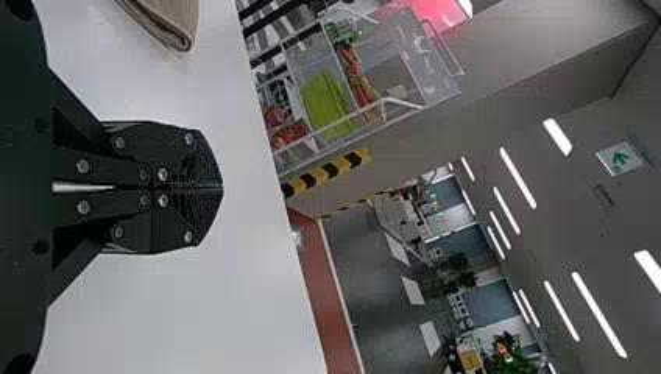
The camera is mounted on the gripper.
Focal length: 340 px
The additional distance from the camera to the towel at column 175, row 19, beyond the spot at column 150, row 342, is 0.2 m.
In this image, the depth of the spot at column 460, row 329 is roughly 10.7 m.
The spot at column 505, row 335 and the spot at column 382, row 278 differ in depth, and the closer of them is the spot at column 382, row 278.
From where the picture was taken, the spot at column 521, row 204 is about 6.6 m away.
